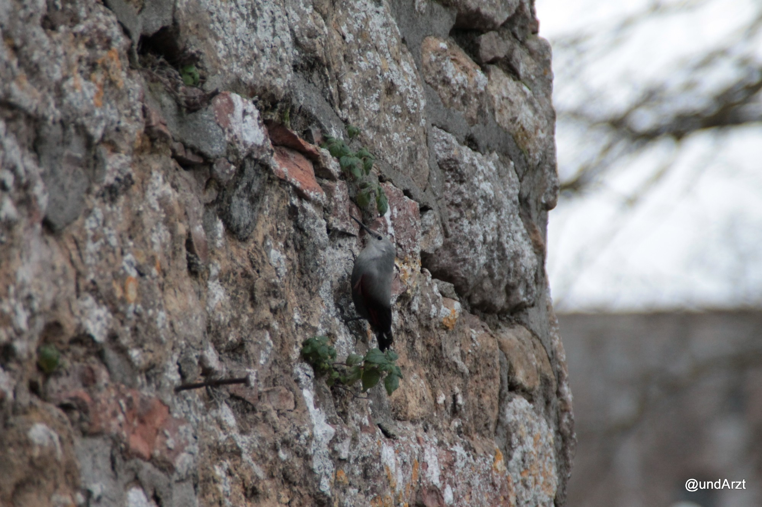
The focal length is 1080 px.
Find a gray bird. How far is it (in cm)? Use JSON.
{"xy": [375, 284], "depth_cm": 110.3}
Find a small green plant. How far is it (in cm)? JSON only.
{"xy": [352, 365], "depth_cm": 108.1}
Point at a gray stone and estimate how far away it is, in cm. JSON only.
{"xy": [482, 230], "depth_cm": 136.2}
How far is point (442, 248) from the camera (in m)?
1.308
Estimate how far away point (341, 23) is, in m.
1.188
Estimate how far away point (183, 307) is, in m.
0.918
